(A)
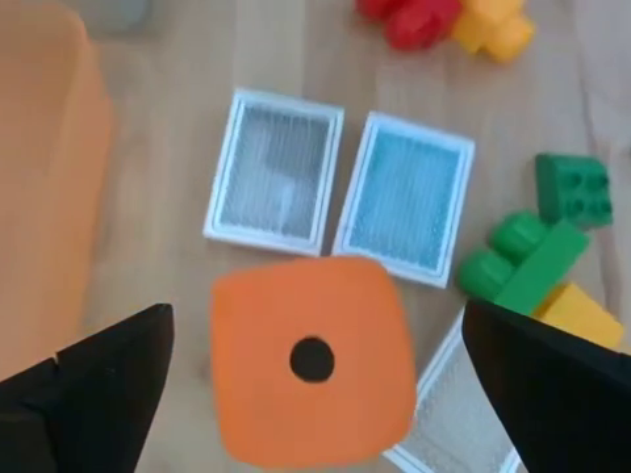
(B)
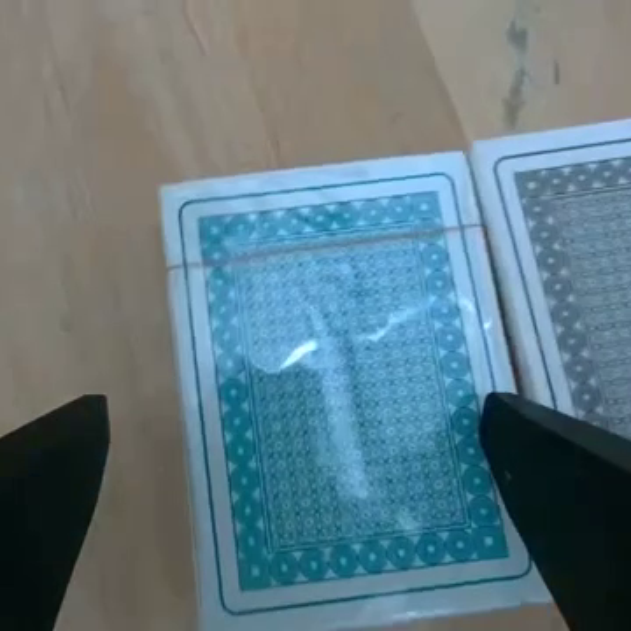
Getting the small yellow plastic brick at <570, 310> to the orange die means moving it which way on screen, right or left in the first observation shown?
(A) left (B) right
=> (A)
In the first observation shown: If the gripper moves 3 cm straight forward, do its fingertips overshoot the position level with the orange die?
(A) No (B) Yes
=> (A)
